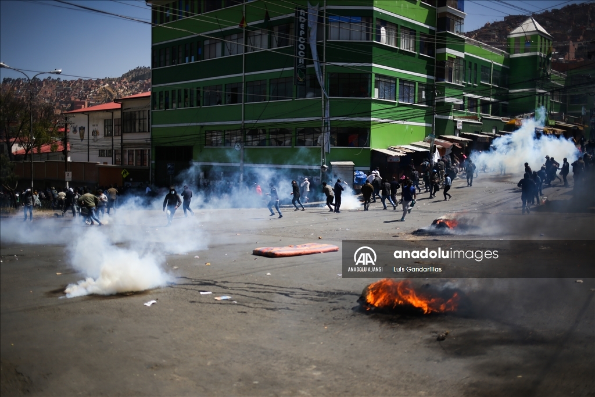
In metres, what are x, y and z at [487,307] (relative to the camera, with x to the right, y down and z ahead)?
(2.93, 1.68, 7.53)

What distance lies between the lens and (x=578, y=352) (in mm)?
6133

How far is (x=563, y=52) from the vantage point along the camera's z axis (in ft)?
43.3

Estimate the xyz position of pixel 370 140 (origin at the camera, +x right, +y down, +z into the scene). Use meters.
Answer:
(4.90, -3.90, 32.72)

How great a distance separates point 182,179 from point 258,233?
27887mm

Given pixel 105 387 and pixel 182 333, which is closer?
pixel 105 387

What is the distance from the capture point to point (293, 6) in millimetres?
33594

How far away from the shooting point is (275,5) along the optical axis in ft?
113

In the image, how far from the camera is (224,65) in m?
39.0

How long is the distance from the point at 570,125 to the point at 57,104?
14.0 meters

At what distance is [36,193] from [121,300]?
3802 millimetres

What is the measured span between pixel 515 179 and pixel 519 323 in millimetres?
19787

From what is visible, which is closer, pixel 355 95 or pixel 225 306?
pixel 225 306

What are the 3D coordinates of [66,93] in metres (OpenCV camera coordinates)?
(-5.40, -2.45, 11.40)

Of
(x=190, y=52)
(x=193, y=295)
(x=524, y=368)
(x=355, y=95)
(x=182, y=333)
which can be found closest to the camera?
(x=524, y=368)

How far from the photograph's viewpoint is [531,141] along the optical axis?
20047mm

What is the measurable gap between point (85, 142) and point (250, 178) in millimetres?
13548

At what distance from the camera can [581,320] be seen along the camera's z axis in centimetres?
691

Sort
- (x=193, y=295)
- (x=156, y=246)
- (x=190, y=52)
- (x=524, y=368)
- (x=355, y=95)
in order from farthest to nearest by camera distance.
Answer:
(x=190, y=52), (x=355, y=95), (x=156, y=246), (x=193, y=295), (x=524, y=368)

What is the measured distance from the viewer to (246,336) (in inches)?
287

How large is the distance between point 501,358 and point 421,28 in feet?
114

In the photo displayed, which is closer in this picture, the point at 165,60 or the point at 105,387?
the point at 105,387

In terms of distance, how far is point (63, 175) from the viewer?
12.9 metres
